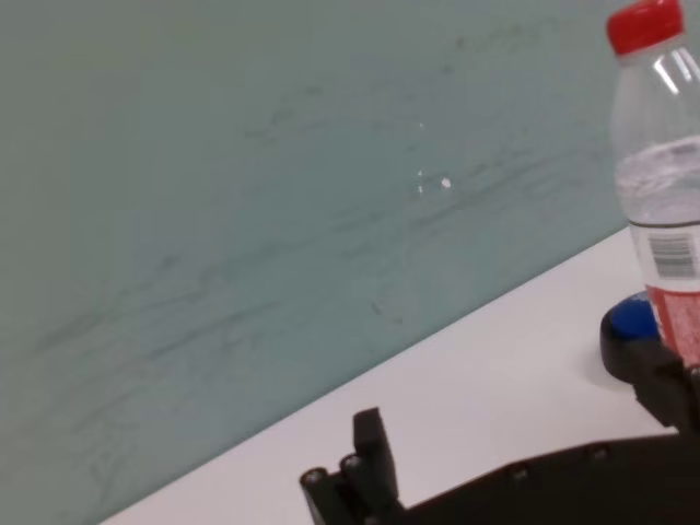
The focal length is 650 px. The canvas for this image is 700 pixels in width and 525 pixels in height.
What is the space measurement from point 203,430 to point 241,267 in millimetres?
140

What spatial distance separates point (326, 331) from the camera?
0.58 meters

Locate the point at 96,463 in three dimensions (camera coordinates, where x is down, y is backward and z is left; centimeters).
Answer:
(14.8, -52.3, 20.6)

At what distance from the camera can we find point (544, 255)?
65.5 centimetres

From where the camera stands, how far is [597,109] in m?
0.65

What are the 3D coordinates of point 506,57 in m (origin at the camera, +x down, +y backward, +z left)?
(-0.198, -0.603, -0.136)

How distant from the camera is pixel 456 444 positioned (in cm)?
44.5

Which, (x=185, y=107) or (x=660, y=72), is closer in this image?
(x=660, y=72)

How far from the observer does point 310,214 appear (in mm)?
554

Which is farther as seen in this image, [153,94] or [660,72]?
[153,94]

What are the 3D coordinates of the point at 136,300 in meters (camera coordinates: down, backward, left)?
(0.020, -0.512, 0.172)

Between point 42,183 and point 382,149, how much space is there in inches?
10.57

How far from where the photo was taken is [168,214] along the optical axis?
1.675ft

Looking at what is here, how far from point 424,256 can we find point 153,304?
24.1 cm

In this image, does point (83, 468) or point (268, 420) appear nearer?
point (83, 468)

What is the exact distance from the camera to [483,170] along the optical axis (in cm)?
61.3

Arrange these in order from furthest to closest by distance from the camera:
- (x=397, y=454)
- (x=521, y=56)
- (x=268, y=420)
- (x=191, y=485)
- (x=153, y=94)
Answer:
(x=521, y=56) > (x=268, y=420) > (x=191, y=485) > (x=153, y=94) > (x=397, y=454)

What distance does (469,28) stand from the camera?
583mm

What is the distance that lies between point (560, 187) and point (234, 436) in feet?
1.27

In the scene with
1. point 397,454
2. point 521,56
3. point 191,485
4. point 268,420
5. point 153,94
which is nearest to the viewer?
point 397,454

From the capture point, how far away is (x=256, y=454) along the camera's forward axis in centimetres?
53.5

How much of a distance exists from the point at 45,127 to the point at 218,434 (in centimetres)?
27.4

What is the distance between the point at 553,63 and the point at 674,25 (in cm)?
33.8
